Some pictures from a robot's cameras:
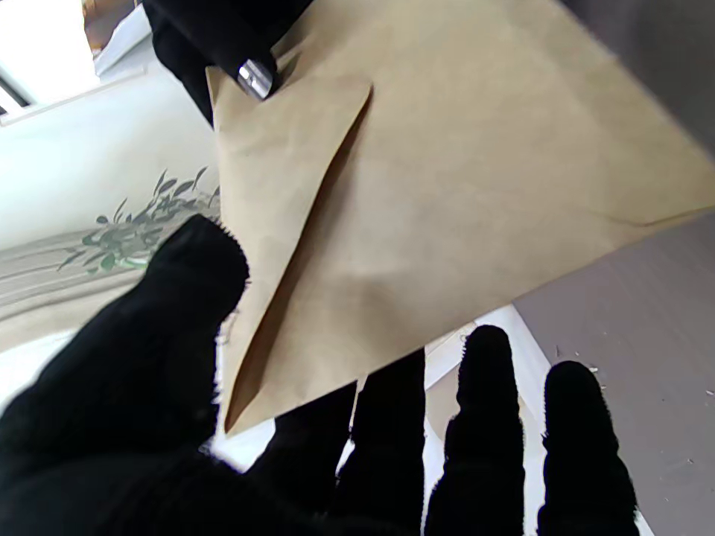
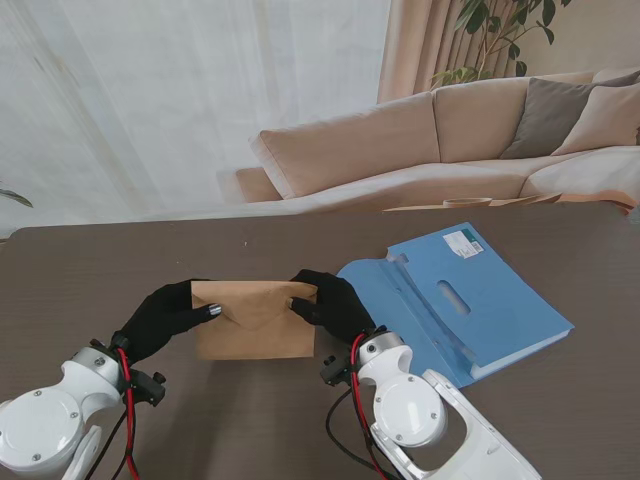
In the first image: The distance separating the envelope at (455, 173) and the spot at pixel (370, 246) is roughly 3.6cm.
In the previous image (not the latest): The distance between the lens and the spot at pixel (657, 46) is 22.7cm.
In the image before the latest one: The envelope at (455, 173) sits 12.9cm from the camera.
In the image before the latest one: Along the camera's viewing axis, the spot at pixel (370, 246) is 13.7cm out.
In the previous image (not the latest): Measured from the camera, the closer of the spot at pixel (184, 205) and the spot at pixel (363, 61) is the spot at pixel (363, 61).
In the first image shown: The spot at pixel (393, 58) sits 15.7cm from the camera.
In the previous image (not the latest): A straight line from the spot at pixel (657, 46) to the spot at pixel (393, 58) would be 18.2cm long.
